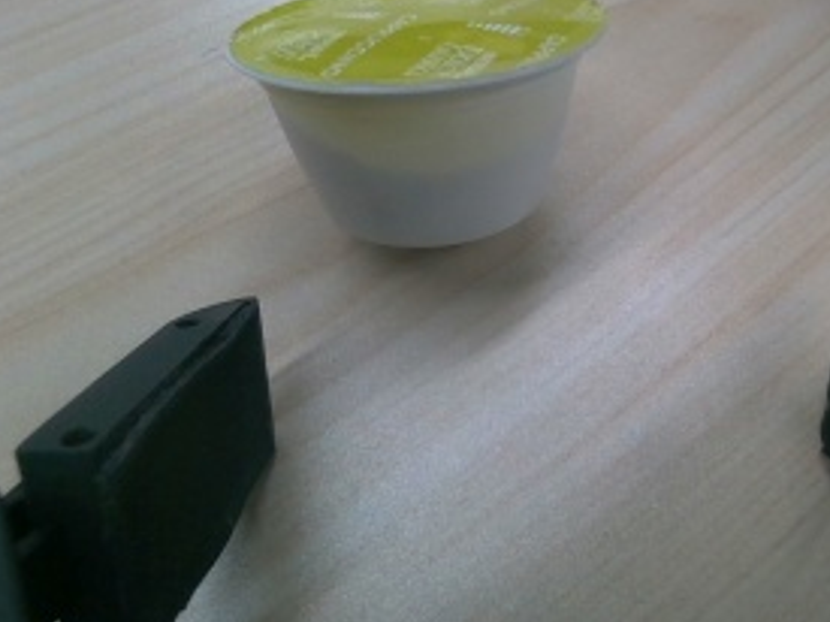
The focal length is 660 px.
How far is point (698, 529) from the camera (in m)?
0.094
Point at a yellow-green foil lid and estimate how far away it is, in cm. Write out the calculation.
Position in the image: (411, 34)
Edges: (230, 46), (600, 22)
Span in the image = sqrt((600 - 230)**2 + (46 - 22)**2) = 371 px
True span ~ 5.2 cm
Distance = focal length * true span / span in the image = 660 * 5.2 / 371 = 9.3 cm
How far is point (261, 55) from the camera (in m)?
0.088
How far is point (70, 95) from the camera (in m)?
0.134
